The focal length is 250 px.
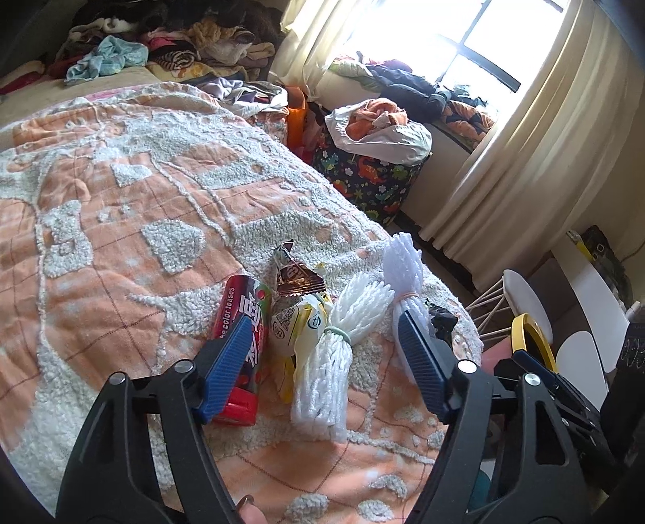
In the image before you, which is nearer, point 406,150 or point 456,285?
point 406,150

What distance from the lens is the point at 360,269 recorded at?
0.27 metres

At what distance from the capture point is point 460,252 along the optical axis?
1235 mm

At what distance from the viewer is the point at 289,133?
4.377ft

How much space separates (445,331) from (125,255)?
263mm

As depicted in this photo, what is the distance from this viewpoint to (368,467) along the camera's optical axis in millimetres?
122

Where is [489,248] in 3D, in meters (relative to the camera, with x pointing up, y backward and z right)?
(0.045, -1.154, 0.926)

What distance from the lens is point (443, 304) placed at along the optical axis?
0.29 meters

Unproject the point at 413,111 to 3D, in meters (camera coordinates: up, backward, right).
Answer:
(0.782, -1.103, 0.492)

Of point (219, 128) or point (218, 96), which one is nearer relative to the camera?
point (219, 128)

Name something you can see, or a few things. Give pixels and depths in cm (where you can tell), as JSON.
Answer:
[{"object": "yellow-white wrapper", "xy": [300, 327], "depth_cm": 12.5}, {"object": "white desk", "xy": [593, 290]}, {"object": "orange-and-white bedspread", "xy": [120, 225], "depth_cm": 15.8}, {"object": "red tube", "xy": [230, 305], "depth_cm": 14.1}, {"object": "brown wrapper", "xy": [296, 274], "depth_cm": 17.4}]

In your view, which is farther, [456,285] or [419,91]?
[456,285]

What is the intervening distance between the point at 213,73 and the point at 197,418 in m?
1.58

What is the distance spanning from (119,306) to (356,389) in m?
0.18

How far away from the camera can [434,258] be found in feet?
4.56

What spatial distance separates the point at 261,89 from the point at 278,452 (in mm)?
1464

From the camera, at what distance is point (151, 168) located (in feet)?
0.73

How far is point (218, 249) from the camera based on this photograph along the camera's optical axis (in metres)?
0.19
